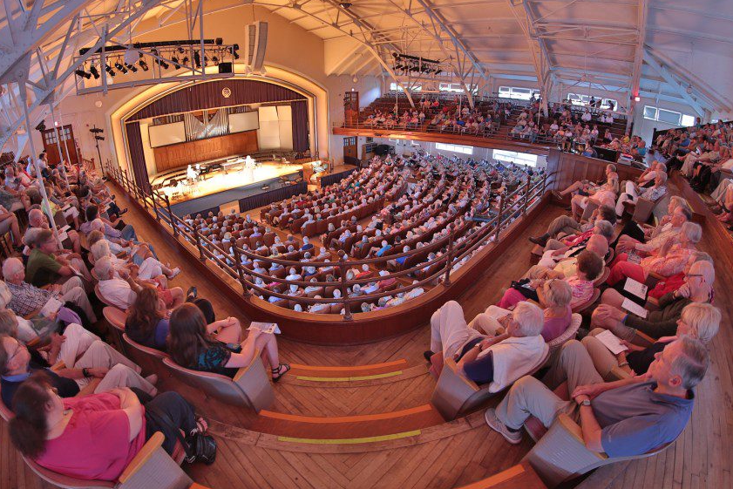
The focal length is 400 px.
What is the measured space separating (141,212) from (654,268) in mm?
8380

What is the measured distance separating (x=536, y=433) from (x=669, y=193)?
19.5ft

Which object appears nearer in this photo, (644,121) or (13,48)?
(13,48)

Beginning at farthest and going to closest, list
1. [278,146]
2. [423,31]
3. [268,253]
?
[278,146] > [423,31] > [268,253]

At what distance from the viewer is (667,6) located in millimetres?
10189

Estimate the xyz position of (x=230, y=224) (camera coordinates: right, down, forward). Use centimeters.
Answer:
(-431, -65, 1231)

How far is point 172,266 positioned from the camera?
18.3 feet

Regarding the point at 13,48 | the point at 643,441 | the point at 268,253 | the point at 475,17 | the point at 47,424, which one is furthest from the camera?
the point at 475,17

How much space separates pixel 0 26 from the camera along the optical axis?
5228 mm

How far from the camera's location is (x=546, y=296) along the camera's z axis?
9.08ft

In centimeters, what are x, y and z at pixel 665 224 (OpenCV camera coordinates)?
(329, -23, 447)

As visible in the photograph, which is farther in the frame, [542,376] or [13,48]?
[13,48]

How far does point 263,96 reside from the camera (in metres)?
20.8

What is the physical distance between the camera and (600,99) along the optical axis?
1962 cm

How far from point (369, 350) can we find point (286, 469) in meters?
1.66

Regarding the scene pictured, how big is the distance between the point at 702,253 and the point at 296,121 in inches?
877

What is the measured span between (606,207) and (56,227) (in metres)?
6.72

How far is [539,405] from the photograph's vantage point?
7.67 feet

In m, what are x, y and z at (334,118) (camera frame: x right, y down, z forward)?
(-1.99, -7.68, 23.59)

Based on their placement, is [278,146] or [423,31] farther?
[278,146]

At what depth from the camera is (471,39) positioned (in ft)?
56.9

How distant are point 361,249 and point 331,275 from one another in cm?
254

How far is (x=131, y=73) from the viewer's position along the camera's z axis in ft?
50.0
